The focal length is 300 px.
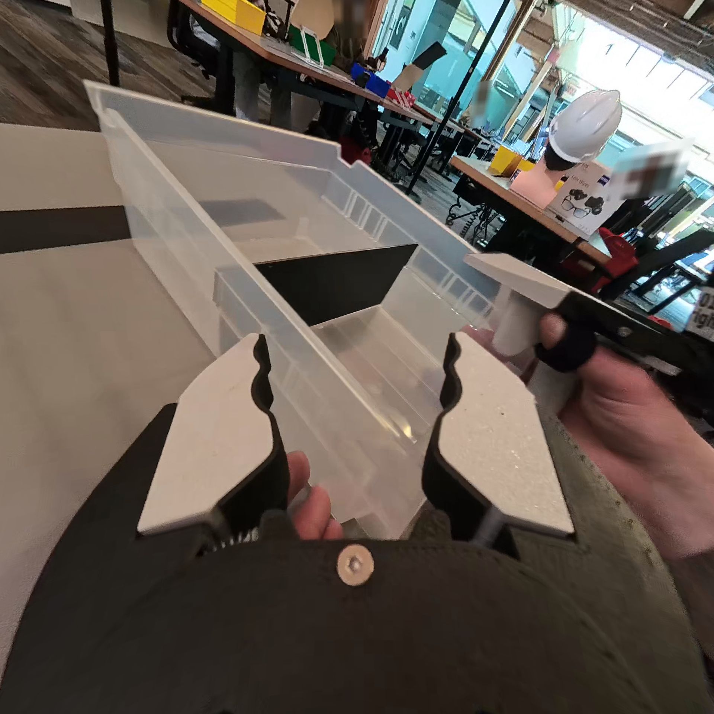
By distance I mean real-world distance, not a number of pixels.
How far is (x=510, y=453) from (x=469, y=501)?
0.057 ft

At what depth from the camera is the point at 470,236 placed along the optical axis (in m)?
3.14

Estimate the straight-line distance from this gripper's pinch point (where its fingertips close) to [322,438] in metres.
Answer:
0.05

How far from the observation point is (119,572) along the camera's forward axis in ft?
0.17

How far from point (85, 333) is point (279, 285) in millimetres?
121

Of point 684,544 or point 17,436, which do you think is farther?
point 684,544

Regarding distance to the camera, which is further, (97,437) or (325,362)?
(97,437)

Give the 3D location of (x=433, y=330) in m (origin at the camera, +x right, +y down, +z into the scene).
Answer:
(0.076, -0.026, 0.297)

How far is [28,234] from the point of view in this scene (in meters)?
0.21

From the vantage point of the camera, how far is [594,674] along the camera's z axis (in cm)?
3.9

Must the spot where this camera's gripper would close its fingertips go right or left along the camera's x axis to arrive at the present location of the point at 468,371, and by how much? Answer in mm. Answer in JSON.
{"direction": "right", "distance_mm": 36}

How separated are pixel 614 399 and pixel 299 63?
2281 mm

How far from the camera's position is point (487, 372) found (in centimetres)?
9.8

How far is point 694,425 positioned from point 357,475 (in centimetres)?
285.6

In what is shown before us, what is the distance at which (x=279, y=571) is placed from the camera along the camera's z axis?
48 millimetres

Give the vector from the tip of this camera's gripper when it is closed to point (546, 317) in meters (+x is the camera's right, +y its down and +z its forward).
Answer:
(0.119, -0.014, 0.046)

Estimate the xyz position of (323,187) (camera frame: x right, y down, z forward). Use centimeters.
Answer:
(-3.6, -18.6, 32.8)

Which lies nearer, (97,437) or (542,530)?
(542,530)

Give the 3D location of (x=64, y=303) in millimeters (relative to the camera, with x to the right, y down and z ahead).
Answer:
(-186, -34, 190)

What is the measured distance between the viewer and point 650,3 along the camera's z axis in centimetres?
406.6

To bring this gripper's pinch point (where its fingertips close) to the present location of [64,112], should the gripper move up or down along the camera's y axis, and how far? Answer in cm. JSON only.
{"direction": "up", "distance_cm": 140.9}

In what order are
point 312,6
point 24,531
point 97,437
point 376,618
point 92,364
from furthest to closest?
point 312,6 → point 92,364 → point 97,437 → point 24,531 → point 376,618

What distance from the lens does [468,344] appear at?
112 millimetres

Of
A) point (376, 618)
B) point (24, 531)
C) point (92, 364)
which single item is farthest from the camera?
point (92, 364)

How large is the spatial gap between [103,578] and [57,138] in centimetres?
44.0

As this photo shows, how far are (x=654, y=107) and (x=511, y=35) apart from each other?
246.2cm

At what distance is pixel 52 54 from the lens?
217.9cm
